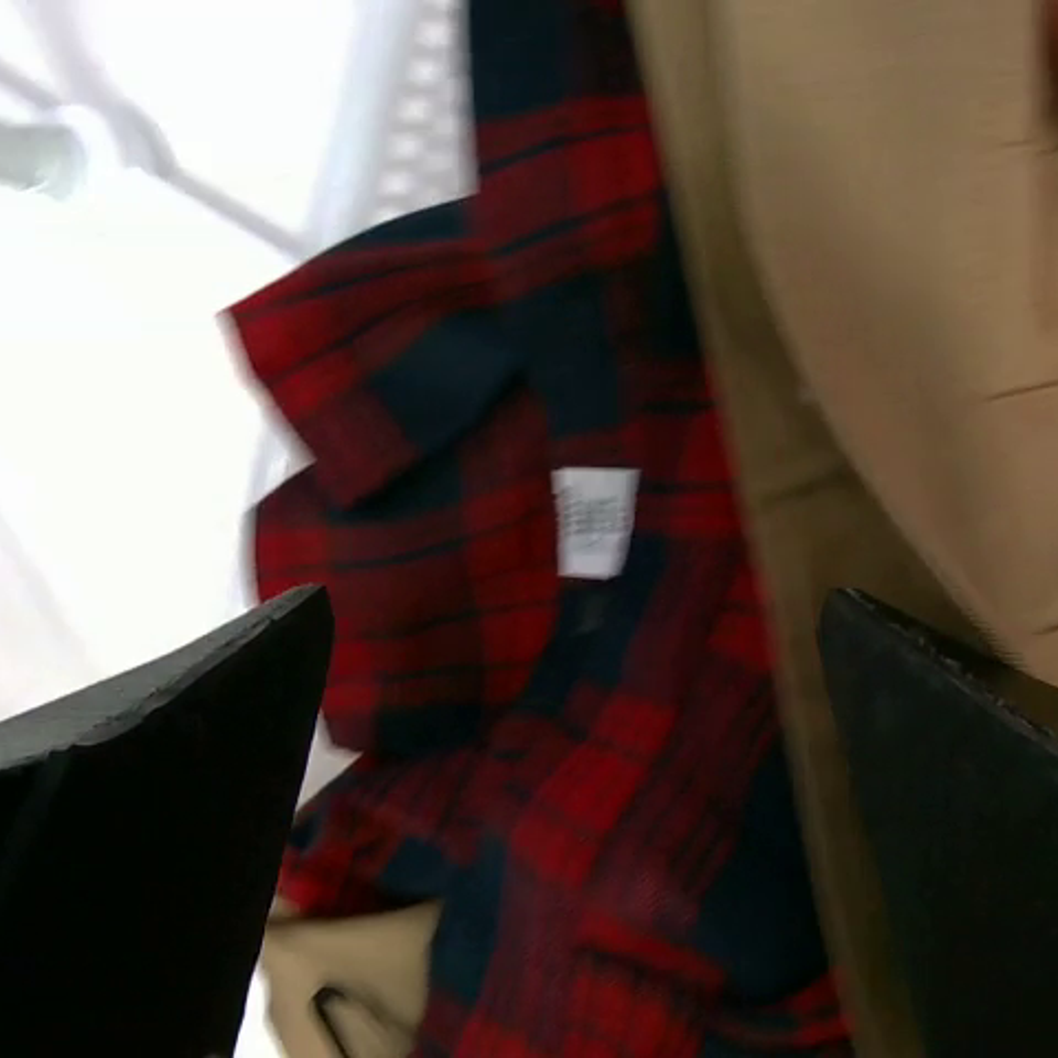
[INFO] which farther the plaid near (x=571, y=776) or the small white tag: the small white tag
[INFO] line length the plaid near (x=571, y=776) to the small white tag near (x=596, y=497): 7.4 cm
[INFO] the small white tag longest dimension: 3.0 cm
